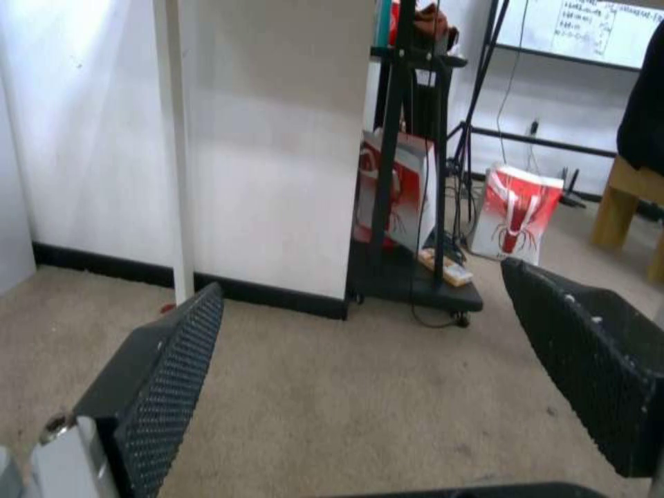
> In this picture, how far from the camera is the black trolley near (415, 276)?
about 1062 mm
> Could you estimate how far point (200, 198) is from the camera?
about 883 mm
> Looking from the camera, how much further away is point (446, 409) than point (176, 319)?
about 660 mm
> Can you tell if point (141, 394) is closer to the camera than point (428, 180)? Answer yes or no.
yes
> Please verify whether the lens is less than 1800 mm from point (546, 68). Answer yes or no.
no
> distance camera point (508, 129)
about 2730 mm
